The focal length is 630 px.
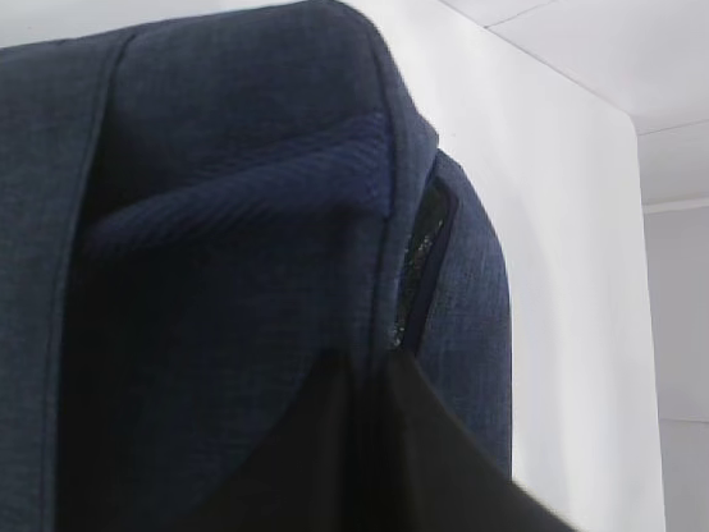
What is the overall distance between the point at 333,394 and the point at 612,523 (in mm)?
670

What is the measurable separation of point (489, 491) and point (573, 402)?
1.974 feet

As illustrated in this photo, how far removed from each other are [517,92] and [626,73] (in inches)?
6.05

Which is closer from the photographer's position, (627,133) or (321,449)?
(321,449)

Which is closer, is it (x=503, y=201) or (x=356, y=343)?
(x=356, y=343)

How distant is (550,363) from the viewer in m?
0.608

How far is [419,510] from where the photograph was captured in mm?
71

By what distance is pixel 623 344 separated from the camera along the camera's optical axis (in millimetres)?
736

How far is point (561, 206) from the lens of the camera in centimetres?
66.0

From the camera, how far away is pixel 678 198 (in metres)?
1.152

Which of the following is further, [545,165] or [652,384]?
[652,384]

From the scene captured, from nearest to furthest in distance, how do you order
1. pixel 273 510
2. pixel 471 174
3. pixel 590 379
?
pixel 273 510, pixel 471 174, pixel 590 379

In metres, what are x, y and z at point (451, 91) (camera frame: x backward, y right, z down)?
(-0.530, 0.082, -0.149)

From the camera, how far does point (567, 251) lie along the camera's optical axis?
2.161 feet

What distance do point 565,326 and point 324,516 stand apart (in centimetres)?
60.6

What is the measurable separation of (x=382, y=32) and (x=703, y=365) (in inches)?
35.58

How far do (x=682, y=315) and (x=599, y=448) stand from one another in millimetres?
566

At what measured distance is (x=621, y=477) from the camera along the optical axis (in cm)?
69.2

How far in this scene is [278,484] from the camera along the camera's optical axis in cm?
7.7

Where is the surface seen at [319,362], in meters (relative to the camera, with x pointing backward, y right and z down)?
(-0.112, -0.006, 0.017)

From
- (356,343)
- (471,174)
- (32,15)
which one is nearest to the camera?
(356,343)

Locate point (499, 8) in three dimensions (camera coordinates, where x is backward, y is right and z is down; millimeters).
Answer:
(-549, 129, -228)

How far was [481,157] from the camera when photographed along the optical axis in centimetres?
55.5
